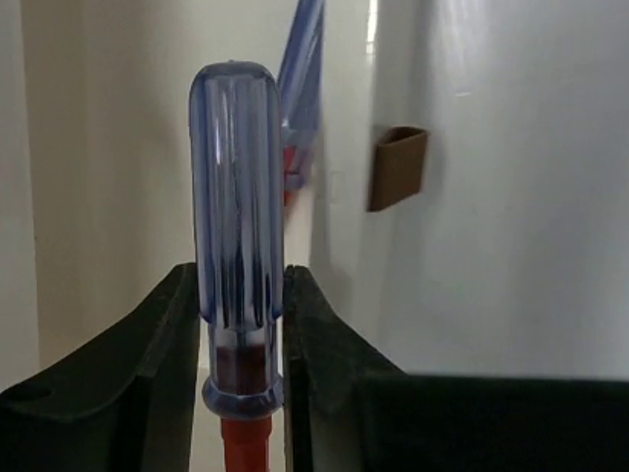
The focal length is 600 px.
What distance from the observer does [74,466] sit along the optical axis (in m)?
0.052

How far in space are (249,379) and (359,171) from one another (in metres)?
0.065

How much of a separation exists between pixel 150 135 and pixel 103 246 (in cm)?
6.2

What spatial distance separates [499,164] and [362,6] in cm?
9.6

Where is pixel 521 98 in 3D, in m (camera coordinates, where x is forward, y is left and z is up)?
(0.214, -0.072, 0.048)

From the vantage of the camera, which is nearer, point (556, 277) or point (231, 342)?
point (231, 342)

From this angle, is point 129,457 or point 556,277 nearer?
point 129,457

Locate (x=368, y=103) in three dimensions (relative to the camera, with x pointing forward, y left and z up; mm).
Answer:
(159, -14, 35)

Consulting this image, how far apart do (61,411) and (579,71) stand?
20.0 centimetres

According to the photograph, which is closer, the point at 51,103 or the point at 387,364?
the point at 387,364

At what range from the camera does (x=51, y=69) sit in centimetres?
25.0

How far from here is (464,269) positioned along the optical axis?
0.781ft

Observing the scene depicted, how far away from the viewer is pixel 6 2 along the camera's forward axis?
0.162 m

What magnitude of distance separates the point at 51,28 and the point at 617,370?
0.875 feet

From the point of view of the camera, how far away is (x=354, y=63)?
15.6 cm

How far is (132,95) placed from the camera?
0.808 ft

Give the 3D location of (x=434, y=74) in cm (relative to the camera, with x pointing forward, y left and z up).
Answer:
(21.8, -4.3, 5.8)

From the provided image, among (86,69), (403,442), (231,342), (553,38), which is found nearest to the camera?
(403,442)

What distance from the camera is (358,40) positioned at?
0.153m

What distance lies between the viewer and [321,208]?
0.168 m

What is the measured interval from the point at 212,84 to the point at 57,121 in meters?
0.167

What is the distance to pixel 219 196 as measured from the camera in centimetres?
12.5

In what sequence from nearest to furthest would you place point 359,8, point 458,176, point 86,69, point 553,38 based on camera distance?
point 359,8 < point 553,38 < point 458,176 < point 86,69
